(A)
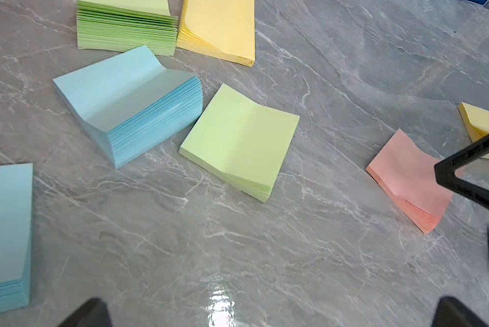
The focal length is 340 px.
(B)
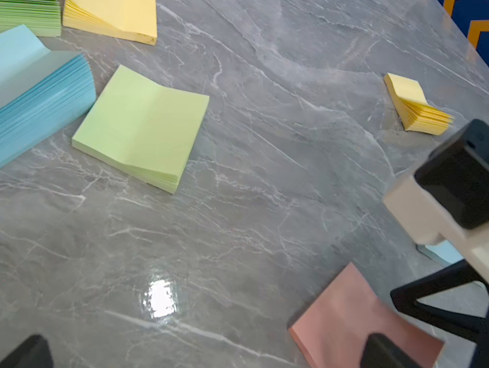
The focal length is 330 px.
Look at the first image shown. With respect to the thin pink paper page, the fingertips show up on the left side of the frame.
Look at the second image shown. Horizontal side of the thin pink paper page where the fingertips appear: left
